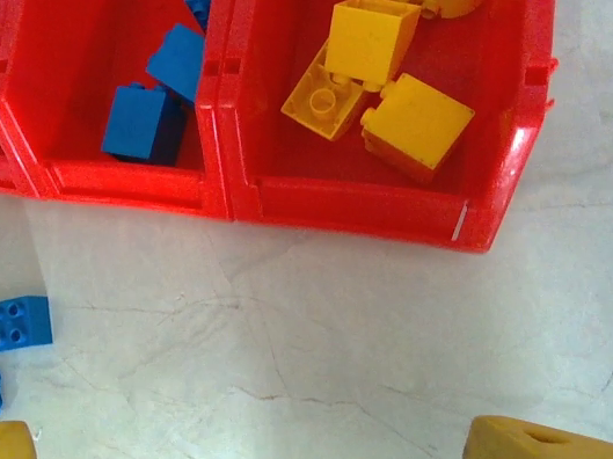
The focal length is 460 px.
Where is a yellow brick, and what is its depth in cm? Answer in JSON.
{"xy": [371, 33], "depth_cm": 20.1}
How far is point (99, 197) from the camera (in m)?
0.255
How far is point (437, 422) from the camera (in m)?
0.229
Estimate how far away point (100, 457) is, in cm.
28.1
